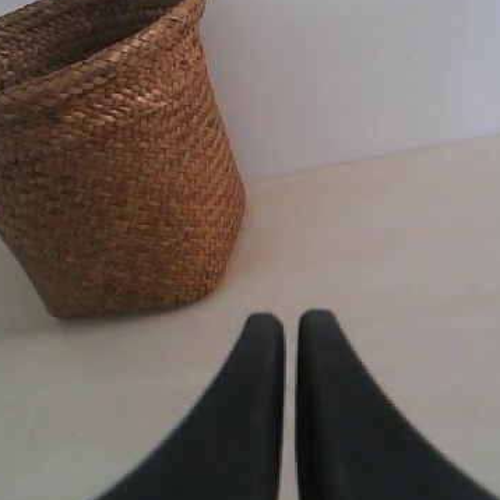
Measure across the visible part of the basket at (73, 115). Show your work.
Real size ≈ 31.4 cm
Edges: (31, 5), (91, 313)
Size in pixels = √((91 - 31)² + (313 - 5)²) = 314 px
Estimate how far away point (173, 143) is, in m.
0.54
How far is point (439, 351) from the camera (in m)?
0.48
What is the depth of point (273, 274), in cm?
61.4
